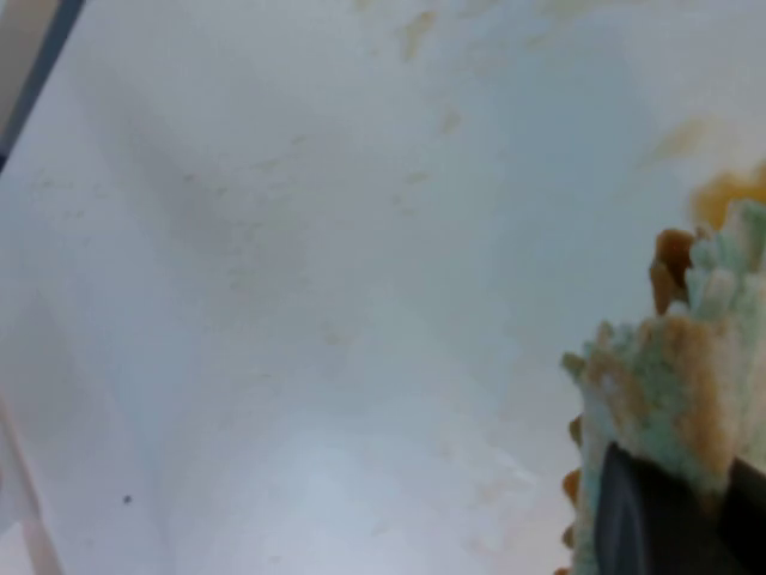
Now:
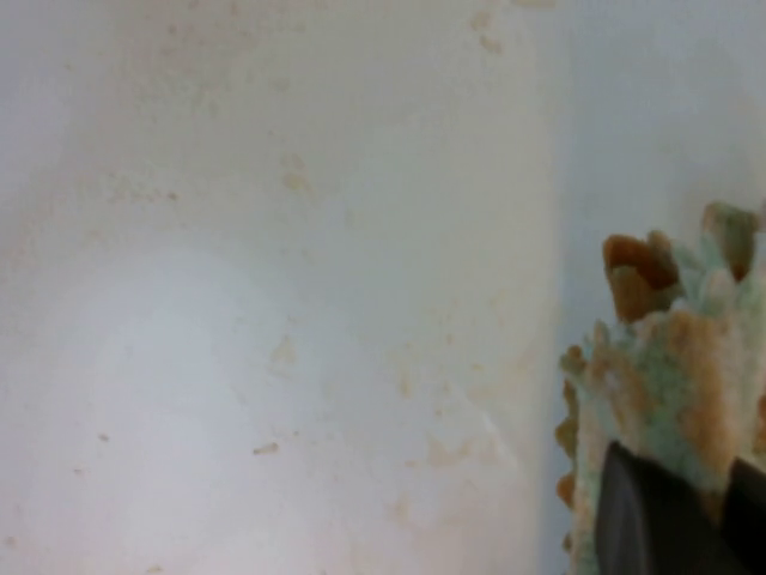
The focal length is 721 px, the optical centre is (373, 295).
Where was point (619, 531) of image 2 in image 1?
on the gripper
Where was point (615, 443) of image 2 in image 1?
on the gripper
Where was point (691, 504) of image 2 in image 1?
on the gripper
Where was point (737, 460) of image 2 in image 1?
on the gripper
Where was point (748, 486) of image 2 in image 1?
on the gripper
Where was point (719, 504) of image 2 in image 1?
on the gripper
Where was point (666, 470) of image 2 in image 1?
on the gripper
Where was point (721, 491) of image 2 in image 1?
on the gripper
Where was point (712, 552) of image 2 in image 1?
on the gripper
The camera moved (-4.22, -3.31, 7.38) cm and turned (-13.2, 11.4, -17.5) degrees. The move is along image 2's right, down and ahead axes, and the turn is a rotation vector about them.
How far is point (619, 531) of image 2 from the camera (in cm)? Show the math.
In image 1: it moves with the camera, so can't triangulate
Depth by eye ≈ 10.3 cm
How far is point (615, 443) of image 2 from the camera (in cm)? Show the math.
In image 1: it moves with the camera, so can't triangulate
Depth by eye ≈ 11.3 cm
